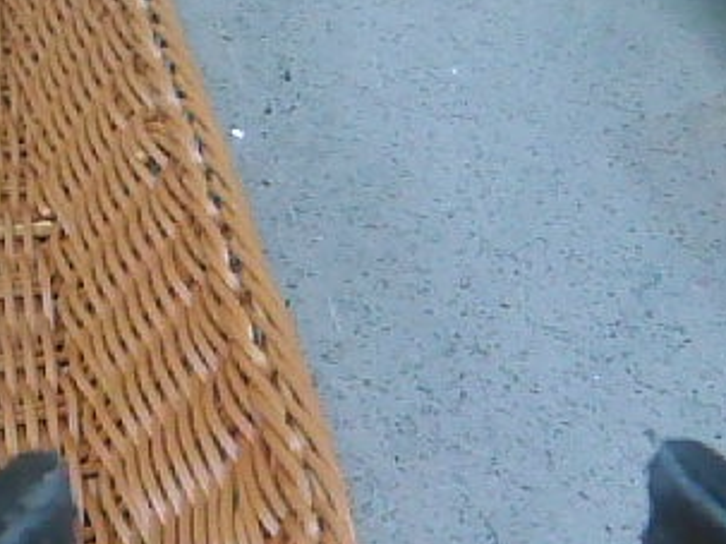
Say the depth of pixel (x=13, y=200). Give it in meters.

It's about 0.343m away.

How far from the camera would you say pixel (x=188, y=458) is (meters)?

Pixel (x=188, y=458) sits about 0.263m away.

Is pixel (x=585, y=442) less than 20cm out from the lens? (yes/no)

No.

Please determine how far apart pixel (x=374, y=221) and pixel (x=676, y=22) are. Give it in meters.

About 0.218m.

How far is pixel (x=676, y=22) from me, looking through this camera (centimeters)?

53.5cm or so.

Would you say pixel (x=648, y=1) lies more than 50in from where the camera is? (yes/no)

No.

